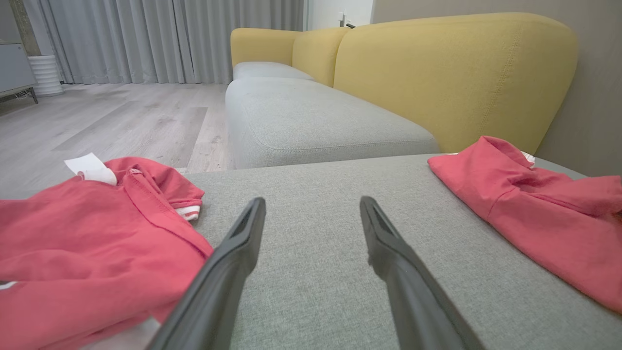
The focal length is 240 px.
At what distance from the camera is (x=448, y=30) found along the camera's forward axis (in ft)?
2.35

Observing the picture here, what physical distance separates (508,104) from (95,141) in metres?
1.88

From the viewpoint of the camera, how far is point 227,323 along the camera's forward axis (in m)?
0.07

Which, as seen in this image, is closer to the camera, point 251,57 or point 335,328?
point 335,328

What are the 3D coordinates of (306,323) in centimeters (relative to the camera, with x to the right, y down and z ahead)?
(-0.3, 9.0, 15.4)

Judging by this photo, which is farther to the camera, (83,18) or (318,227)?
(83,18)

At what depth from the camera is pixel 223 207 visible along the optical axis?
10.05 inches

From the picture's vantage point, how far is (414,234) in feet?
0.76

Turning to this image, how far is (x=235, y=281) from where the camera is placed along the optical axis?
0.07 meters

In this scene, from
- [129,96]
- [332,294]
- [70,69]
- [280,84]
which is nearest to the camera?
[332,294]

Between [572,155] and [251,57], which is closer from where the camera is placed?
[572,155]

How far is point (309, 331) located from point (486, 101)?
2.400ft

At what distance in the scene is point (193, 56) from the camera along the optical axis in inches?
117.94

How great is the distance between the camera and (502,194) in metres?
0.23

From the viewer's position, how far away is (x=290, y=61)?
2.52 m

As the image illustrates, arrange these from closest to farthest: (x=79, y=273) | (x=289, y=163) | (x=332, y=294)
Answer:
(x=79, y=273) < (x=332, y=294) < (x=289, y=163)

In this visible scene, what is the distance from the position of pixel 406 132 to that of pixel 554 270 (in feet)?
1.74

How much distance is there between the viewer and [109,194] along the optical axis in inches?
7.63

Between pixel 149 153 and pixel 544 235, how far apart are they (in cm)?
147.5

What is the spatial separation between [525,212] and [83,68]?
160.64 inches

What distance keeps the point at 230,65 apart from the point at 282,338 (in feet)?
11.96

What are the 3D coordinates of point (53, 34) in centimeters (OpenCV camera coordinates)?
(-289.4, -170.3, 244.8)

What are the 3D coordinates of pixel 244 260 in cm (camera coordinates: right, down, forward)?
(-2.2, 2.4, 7.8)
